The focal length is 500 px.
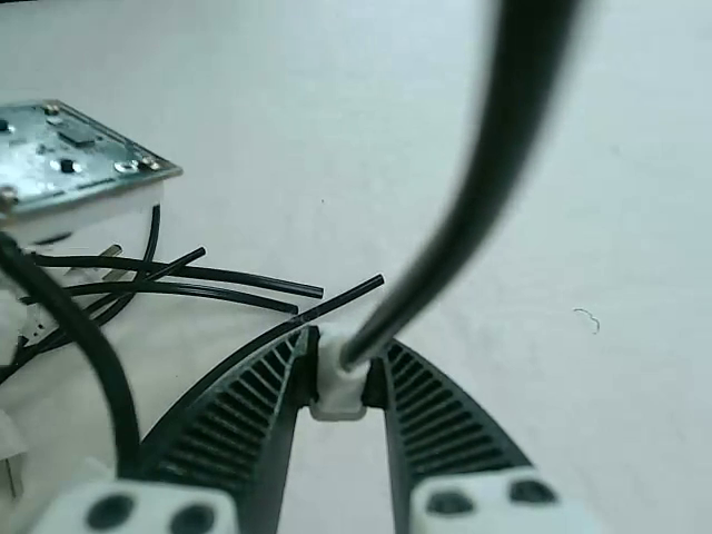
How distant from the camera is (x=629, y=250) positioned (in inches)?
10.31

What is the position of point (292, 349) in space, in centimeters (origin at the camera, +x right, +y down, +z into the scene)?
(-1.9, 2.0, 12.4)

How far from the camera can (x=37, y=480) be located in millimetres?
196

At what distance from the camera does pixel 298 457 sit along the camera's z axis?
203mm

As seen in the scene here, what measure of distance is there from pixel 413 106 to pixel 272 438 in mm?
267

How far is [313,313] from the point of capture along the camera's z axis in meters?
0.236

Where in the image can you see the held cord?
[490, 167]

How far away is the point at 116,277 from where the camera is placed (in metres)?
0.236

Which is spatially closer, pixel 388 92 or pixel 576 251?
pixel 576 251

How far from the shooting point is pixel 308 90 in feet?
1.068

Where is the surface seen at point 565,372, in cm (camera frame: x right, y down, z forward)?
(8.9, 4.7, 22.5)

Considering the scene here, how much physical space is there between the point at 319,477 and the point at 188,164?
0.187 meters

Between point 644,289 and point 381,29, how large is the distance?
0.828ft

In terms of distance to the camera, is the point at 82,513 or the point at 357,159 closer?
the point at 82,513

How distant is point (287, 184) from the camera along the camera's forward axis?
0.920 ft

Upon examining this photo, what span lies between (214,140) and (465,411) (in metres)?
0.251

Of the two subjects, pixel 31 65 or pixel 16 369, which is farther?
pixel 31 65

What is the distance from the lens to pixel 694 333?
23.7cm
